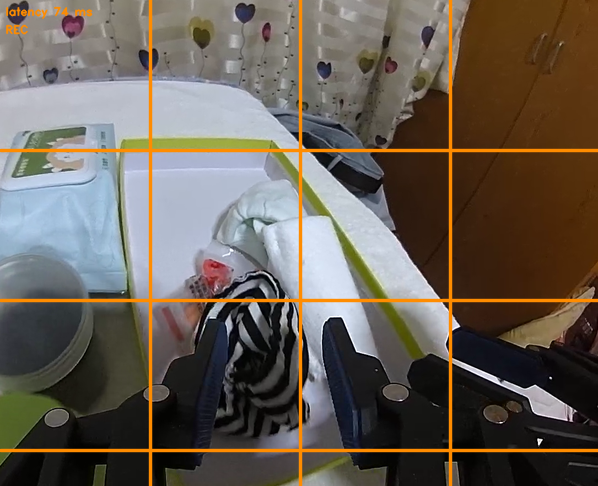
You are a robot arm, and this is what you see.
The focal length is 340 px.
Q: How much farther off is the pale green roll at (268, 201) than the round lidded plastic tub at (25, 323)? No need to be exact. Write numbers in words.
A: twelve centimetres
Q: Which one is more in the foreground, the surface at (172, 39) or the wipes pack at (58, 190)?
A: the wipes pack at (58, 190)
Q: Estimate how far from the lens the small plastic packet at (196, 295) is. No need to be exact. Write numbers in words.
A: seventeen centimetres
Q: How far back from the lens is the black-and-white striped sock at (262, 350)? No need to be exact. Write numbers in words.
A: fourteen centimetres
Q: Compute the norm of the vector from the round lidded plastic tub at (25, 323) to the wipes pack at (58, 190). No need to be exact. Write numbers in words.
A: eight centimetres
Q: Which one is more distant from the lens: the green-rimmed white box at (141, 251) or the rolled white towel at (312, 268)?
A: the green-rimmed white box
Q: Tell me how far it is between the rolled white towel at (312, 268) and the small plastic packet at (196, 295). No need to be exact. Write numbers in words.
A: seven centimetres
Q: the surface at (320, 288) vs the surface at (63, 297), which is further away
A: the surface at (320, 288)
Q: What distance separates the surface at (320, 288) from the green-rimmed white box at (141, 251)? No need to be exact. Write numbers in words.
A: thirteen centimetres
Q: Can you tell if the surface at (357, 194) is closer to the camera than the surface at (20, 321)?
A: nope
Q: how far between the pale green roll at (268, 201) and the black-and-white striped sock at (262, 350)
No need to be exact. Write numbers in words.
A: eleven centimetres
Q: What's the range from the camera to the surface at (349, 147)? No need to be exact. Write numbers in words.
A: seventy-five centimetres
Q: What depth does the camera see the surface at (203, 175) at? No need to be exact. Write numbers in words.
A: thirty-one centimetres
